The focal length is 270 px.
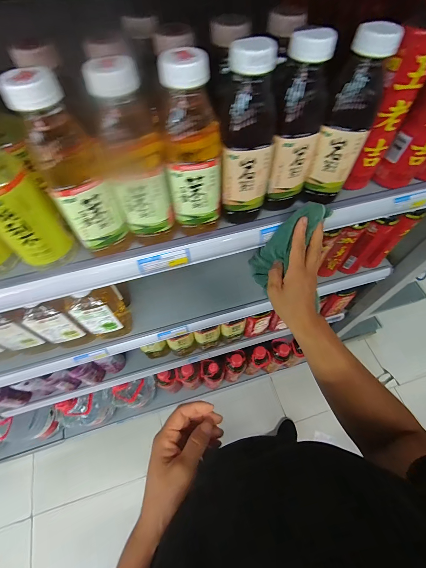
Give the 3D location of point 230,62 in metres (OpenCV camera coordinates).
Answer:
(0.016, -0.204, 0.245)

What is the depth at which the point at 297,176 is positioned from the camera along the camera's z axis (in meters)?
0.359

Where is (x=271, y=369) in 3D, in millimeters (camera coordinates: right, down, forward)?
(258, 381, 1183)

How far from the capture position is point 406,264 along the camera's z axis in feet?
2.464

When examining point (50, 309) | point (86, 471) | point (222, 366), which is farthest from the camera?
point (86, 471)

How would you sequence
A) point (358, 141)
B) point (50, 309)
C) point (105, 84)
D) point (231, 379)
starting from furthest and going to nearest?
point (231, 379) → point (50, 309) → point (358, 141) → point (105, 84)

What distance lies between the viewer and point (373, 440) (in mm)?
365

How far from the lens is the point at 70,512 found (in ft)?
4.151

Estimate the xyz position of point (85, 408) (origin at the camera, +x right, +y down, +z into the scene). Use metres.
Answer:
(-0.436, 0.426, 0.909)

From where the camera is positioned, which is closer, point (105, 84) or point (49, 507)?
point (105, 84)

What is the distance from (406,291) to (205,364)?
2.795 ft

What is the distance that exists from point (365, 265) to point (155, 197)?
597mm

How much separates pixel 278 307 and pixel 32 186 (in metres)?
0.339

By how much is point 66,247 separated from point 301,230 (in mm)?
319

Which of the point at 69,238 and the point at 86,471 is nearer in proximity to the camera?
the point at 69,238

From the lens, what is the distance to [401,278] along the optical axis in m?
0.780

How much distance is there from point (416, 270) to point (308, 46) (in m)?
0.702

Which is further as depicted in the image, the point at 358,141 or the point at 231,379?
the point at 231,379

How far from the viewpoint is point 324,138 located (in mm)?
327

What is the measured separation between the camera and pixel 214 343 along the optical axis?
0.867m

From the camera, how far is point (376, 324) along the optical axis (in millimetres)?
1373

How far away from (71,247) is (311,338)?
354mm

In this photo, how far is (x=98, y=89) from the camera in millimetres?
225
